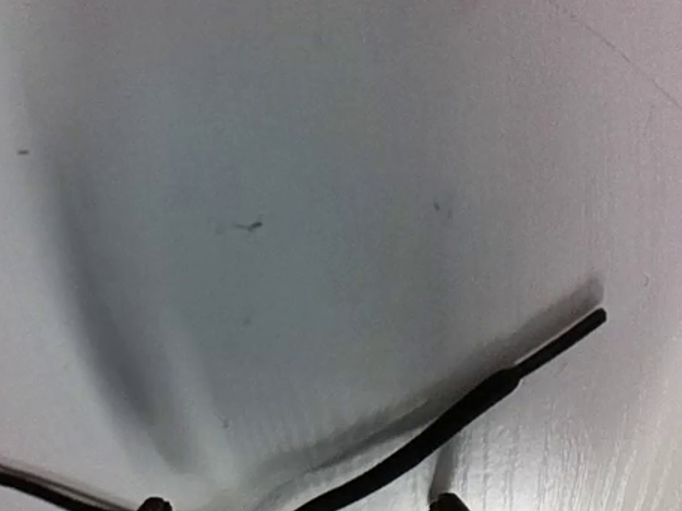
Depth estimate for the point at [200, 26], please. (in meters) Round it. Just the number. 0.06
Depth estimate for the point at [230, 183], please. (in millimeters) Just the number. 72
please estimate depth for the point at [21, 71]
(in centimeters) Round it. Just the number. 7
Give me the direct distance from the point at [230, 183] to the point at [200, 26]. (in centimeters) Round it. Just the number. 2
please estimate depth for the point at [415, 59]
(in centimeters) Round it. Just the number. 6
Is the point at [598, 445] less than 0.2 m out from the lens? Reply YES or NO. YES
